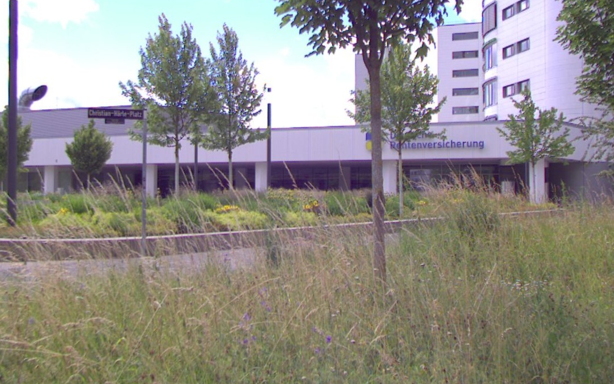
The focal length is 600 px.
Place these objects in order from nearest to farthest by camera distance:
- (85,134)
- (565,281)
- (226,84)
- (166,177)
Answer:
(565,281) < (226,84) < (85,134) < (166,177)

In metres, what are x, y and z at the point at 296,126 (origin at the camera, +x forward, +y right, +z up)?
(44.99, -0.82, 4.70)

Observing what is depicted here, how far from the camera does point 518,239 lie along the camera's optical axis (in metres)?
8.06

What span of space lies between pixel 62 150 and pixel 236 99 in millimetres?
32177

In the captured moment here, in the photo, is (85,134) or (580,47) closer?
(580,47)

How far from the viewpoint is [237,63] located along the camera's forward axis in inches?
879

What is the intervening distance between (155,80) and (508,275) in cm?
1458

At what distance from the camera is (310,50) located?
6193 mm

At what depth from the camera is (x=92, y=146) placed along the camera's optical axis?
133 feet

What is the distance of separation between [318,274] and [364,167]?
164 feet

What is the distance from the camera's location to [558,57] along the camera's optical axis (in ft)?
155

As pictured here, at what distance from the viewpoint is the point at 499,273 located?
738 centimetres

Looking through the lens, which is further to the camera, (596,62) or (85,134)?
(85,134)

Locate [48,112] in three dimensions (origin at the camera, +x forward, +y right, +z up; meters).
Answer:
(60.83, -26.80, 7.93)

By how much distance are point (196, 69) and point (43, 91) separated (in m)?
51.9

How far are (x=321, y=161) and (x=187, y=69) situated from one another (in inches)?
1114

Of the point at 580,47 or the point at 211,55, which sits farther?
the point at 211,55

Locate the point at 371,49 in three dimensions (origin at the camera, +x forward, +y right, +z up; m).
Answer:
(5.87, 0.61, 1.32)

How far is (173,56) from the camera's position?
19.6 m

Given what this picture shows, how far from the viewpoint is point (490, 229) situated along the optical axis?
8893 millimetres

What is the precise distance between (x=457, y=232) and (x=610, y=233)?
197 centimetres

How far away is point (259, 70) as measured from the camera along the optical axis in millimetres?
23087

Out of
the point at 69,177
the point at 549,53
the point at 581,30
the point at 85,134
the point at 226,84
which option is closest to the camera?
the point at 581,30
